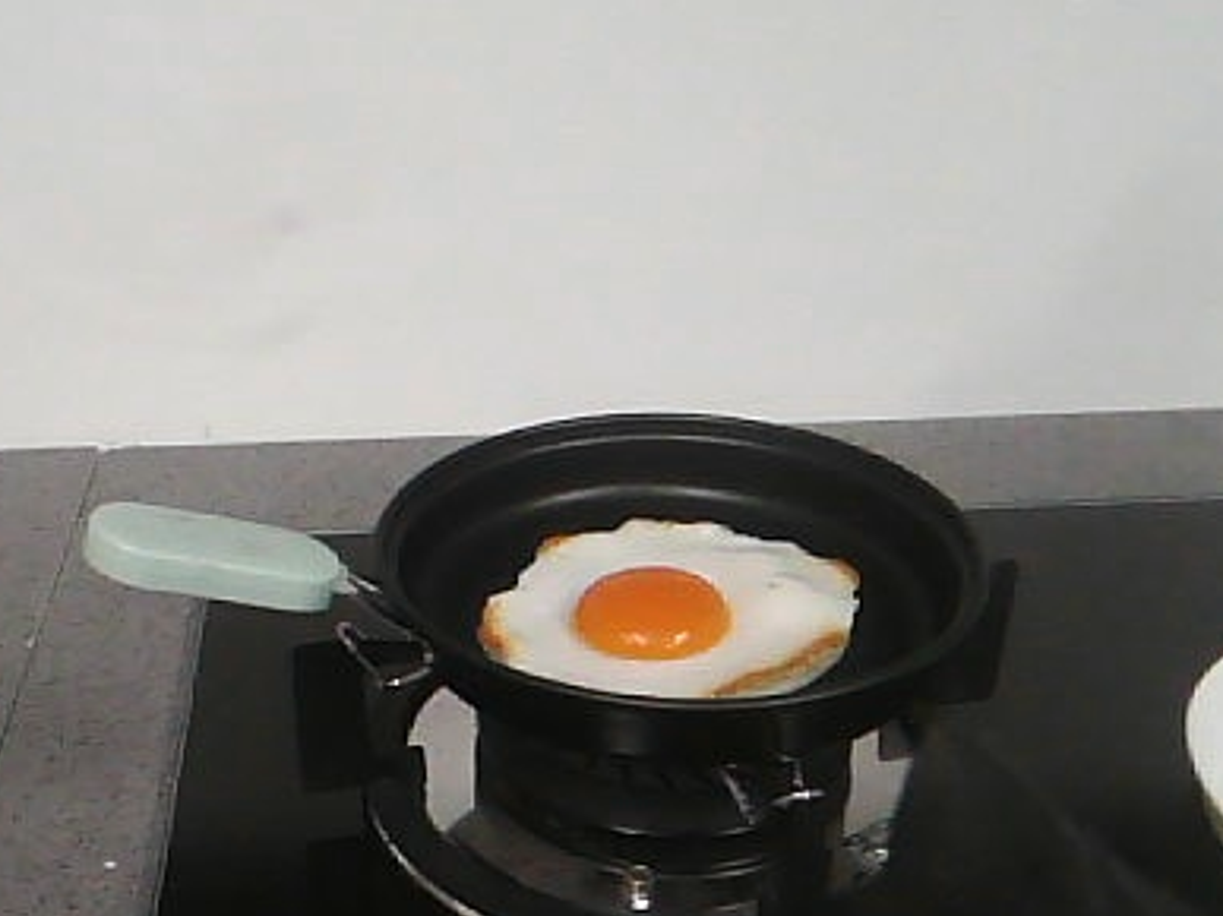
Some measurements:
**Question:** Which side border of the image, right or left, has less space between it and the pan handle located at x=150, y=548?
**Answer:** left

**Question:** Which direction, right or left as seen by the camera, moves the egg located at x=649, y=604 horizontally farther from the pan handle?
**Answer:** right

